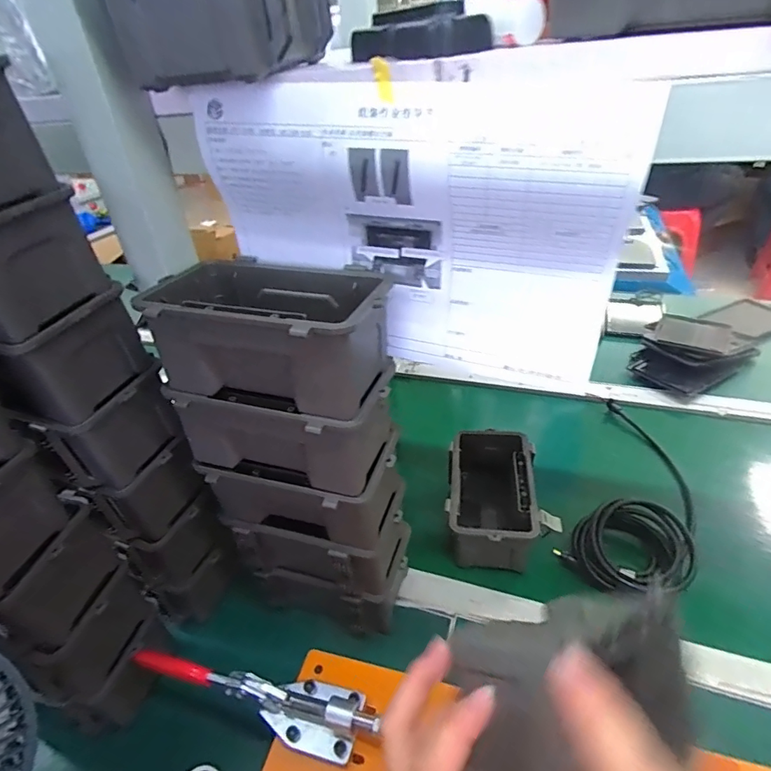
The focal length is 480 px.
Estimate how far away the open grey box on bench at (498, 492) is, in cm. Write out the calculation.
Edges: (490, 429), (502, 570)
Real size ≈ 18.3 cm
Apparent size = √((502 − 490)² + (570 − 429)²) = 142 px
Distance from the camera = focal length × real size / apparent size = 480 × 18.3 / 142 = 61.9 cm
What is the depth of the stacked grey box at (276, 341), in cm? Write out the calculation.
Edges: (131, 302), (386, 322)
Real size ≈ 19.8 cm
Apparent size = √((386 − 131)² + (322 − 302)²) = 256 px
Distance from the camera = focal length × real size / apparent size = 480 × 19.8 / 256 = 37.1 cm
